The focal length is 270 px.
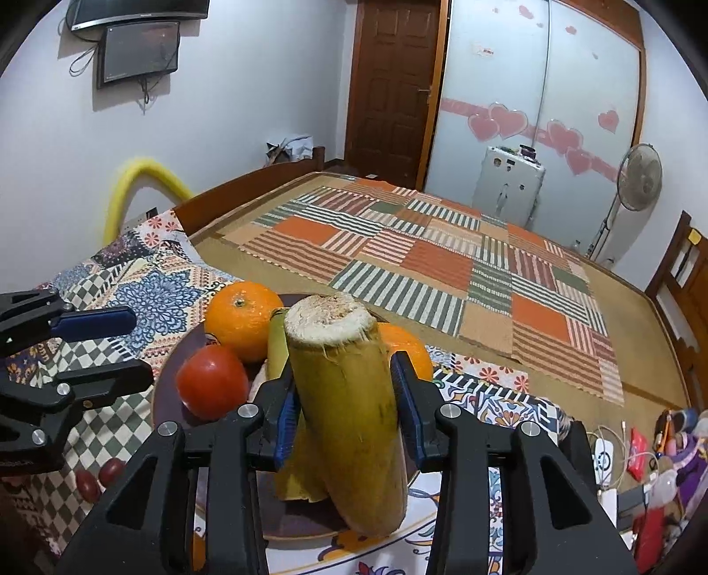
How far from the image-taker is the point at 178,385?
5.48 inches

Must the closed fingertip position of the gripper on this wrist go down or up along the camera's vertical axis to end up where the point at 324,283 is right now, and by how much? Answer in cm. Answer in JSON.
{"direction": "up", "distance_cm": 5.9}

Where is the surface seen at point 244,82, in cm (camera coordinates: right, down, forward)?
(-61.4, -128.2, 121.4)

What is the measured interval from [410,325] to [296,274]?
10.86 inches

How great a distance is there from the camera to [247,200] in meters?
0.897

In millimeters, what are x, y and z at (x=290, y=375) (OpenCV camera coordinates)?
(-21, 31, 99)

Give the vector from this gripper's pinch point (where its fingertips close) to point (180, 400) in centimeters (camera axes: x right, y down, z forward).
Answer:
(-11.8, 3.9, 2.9)

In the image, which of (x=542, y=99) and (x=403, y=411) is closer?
(x=403, y=411)

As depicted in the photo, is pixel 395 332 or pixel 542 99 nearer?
pixel 395 332

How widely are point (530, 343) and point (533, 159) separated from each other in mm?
1338

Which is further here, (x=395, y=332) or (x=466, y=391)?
(x=466, y=391)

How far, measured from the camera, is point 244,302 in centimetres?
18.1

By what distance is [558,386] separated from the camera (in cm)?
40.3

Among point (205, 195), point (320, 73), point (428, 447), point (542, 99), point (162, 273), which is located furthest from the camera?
point (320, 73)

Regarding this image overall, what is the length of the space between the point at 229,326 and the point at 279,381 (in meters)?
0.093

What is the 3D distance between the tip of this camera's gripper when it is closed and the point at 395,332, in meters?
0.045

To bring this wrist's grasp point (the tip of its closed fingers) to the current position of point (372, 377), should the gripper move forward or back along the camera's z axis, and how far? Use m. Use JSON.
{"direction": "back", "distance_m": 0.045}

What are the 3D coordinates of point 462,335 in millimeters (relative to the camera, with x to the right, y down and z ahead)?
(230, 82, 504)

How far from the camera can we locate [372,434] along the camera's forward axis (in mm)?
83

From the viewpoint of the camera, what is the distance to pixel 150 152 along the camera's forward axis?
91.7 cm

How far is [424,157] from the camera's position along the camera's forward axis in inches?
67.65

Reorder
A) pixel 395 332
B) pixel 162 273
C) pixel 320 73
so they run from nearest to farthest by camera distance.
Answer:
pixel 395 332 < pixel 162 273 < pixel 320 73

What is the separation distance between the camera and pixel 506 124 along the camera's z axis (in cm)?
132.8

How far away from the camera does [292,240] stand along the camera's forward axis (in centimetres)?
72.8

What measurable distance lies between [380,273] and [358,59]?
2.524m

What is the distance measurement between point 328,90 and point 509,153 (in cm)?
172.3

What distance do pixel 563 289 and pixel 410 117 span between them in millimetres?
2118
